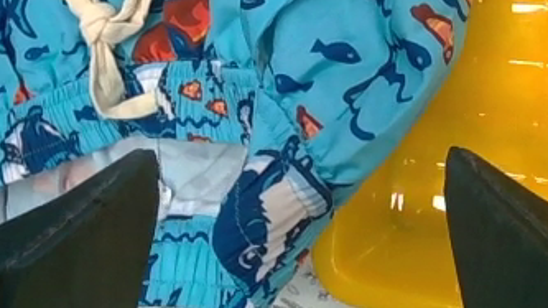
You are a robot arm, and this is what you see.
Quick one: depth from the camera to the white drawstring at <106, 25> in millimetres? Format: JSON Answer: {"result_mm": 319}
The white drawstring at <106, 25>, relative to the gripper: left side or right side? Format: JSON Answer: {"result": "left"}
